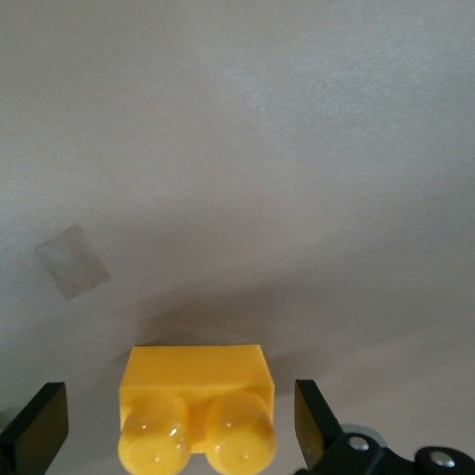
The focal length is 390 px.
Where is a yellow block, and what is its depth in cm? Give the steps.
Pixel: (189, 397)
Edge pixels: (120, 410), (272, 410)
Size in the image = 272 - 120 = 152 px
Real size ≈ 6.1 cm
Depth = focal length · real size / size in the image = 390 · 6.1 / 152 = 15.7 cm
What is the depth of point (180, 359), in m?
0.176
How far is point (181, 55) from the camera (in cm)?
16.7
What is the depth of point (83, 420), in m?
0.192
